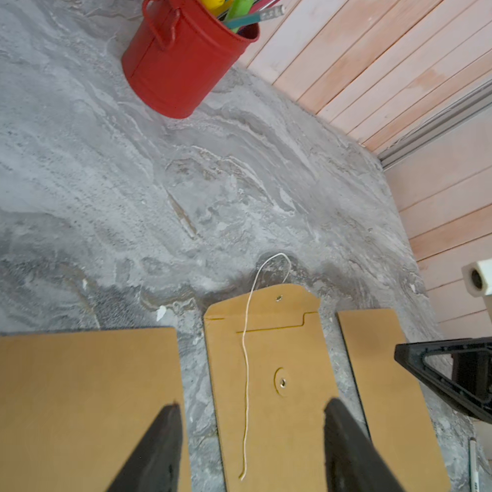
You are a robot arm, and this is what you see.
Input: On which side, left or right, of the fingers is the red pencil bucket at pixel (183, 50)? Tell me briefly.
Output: My answer: left.
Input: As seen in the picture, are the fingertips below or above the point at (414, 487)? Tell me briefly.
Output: In the picture, the fingertips are above the point at (414, 487).
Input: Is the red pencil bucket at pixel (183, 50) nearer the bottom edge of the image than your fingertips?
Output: No.
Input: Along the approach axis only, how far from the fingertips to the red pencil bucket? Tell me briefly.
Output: Something like 277 millimeters.
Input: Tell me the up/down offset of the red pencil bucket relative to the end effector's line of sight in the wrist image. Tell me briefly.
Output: The red pencil bucket is 83 millimeters up.
